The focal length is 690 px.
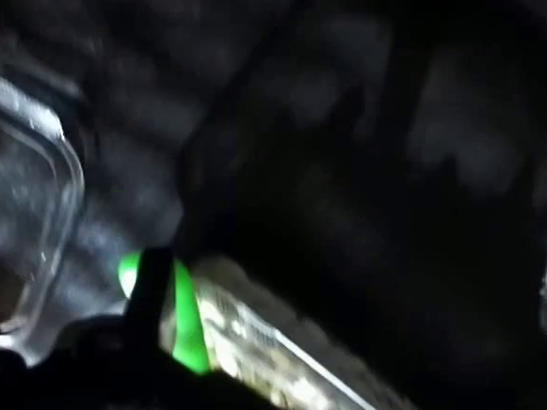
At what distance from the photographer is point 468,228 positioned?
0.274 meters

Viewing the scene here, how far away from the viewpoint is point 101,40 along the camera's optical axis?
270 mm

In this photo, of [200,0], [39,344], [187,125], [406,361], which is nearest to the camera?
[200,0]

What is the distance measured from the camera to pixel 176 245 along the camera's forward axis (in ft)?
1.003

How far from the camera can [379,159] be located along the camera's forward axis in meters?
0.269

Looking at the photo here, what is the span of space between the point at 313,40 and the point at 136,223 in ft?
0.374

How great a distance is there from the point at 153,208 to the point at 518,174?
0.148 m

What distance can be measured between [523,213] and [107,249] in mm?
178

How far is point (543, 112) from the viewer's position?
24.9 cm

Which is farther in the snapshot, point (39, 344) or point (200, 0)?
point (39, 344)

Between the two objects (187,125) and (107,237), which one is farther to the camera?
(107,237)

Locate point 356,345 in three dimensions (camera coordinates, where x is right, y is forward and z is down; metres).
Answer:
(0.036, 0.309, 0.062)

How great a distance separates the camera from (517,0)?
23.5cm

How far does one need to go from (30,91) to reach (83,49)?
3.3 cm

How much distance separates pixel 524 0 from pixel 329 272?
0.130 m

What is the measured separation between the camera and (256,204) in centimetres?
28.8

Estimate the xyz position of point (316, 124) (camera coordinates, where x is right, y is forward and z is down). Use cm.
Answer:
(1.7, 26.8, -3.1)

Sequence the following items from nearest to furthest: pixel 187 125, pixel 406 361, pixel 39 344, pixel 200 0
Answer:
1. pixel 200 0
2. pixel 187 125
3. pixel 406 361
4. pixel 39 344

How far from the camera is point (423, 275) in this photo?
0.941 feet

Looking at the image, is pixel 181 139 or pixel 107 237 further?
pixel 107 237

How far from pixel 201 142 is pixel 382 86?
0.076 meters

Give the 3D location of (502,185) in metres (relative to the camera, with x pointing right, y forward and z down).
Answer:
(0.085, 0.264, -0.007)

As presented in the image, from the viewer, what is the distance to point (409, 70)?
9.91 inches
